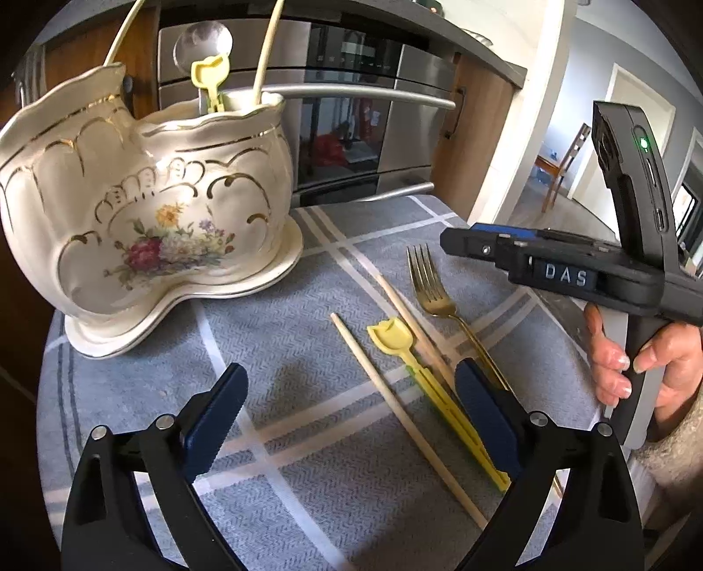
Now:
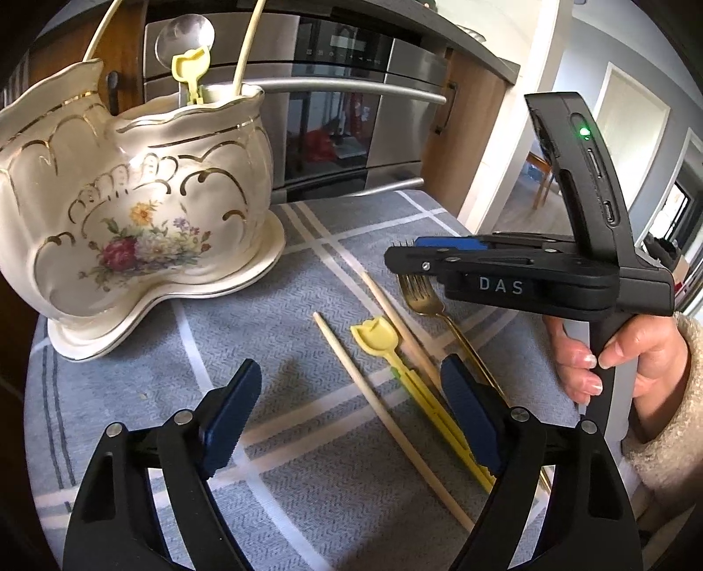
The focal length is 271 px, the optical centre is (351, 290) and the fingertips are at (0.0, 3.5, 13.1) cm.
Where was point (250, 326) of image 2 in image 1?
[269, 325]
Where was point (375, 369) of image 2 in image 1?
[390, 368]
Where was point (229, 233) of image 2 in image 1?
[252, 235]
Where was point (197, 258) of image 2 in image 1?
[221, 260]
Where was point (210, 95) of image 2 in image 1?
[230, 102]
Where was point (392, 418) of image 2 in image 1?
[406, 414]
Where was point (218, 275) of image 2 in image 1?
[240, 276]
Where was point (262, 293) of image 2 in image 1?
[281, 294]
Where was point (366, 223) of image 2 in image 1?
[379, 228]
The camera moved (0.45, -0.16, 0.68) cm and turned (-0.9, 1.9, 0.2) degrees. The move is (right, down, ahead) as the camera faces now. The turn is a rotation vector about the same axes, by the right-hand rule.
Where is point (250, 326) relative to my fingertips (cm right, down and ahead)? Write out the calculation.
In image 1: (269, 325)
Lens distortion: small
Without the rotation = (269, 325) rotated by (0.9, -1.9, -0.2) degrees = (259, 321)
Parallax in x = 259 - 250 = 9 px, too small to triangulate
Estimated depth ≈ 15.2 cm
Right of the camera ≈ -6.0 cm
Down from the camera ≈ 2.1 cm
From the fingertips = (right, down, depth) - fingertips = (-6.0, 2.1, 15.2) - (0.0, 3.5, 13.1) = (-6.0, -1.4, 2.1) cm
Is that point where the fingertips would close? no
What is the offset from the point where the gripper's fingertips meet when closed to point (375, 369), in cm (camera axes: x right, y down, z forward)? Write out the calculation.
In image 1: (390, 368)
Lens distortion: small
Without the rotation = (390, 368) rotated by (0.9, -1.9, -0.2) degrees = (381, 363)
Parallax in x = 381 - 375 = 6 px, too small to triangulate
Estimated depth ≈ 14.7 cm
Right of the camera = (x - centre x) * depth / focal length = (375 - 351) * 14.7 / 271 = 1.3 cm
Down from the camera = (y - centre y) * depth / focal length = (369 - 290) * 14.7 / 271 = 4.3 cm
From the fingertips = (right, down, depth) - fingertips = (1.3, 4.3, 14.7) - (0.0, 3.5, 13.1) = (1.3, 0.8, 1.6) cm
Is that point where the fingertips would close? maybe
